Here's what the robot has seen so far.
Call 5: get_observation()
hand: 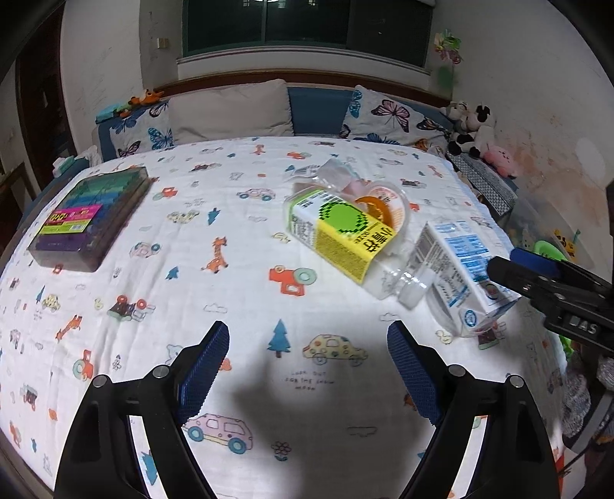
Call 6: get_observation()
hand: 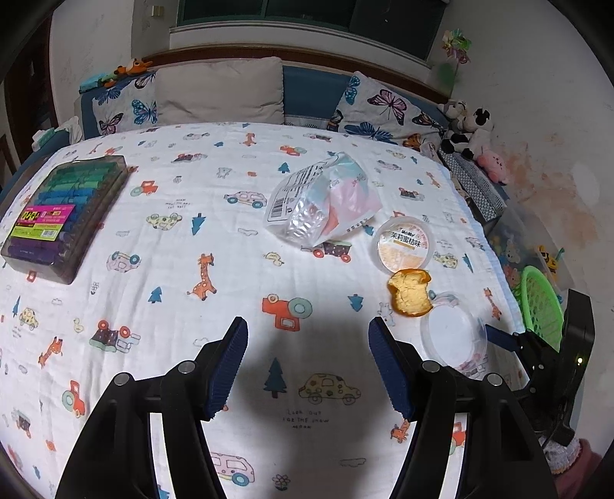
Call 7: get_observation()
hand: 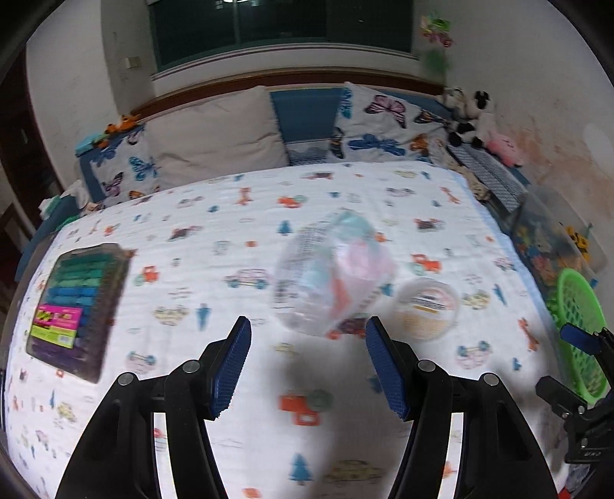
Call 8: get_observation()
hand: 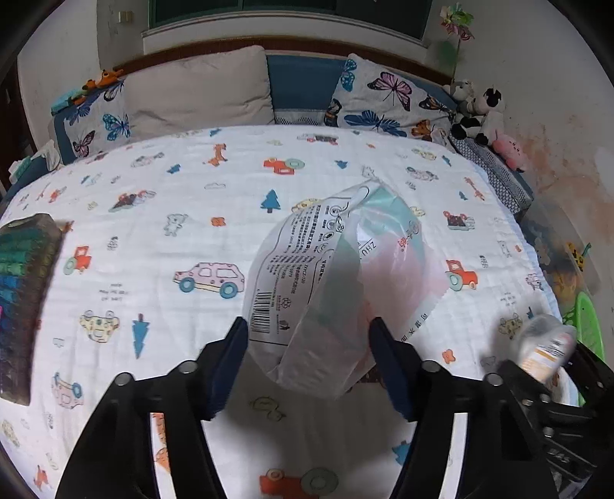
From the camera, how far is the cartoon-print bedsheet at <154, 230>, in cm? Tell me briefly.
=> About 18.1 cm.
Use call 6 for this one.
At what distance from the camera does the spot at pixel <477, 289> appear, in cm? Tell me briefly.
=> It's roughly 26.9 cm from the lens.
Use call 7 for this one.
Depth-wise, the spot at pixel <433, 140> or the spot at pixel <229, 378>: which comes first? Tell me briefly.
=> The spot at pixel <229, 378>, I think.
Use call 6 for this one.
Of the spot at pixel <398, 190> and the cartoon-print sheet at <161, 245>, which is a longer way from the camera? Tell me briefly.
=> The spot at pixel <398, 190> sits farther back.
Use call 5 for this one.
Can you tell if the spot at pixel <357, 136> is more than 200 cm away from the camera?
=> no
